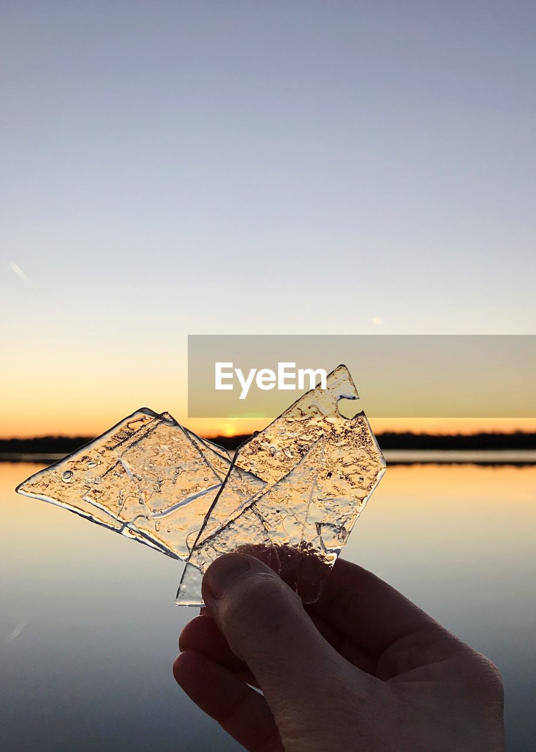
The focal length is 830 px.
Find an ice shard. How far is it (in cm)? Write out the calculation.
Position in the image: (227, 494)
Opposite edges: (19, 492), (380, 477)
Span in pixels = sqrt((380 - 19)^2 + (492 - 477)^2) = 361 px
Physical span ≈ 10.0 cm
Distance = focal length * physical span / span in pixels = 830 * 10.0 / 361 = 23.0 cm
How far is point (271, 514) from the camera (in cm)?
22.6
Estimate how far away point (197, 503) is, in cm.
23.7
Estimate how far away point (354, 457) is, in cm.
23.2
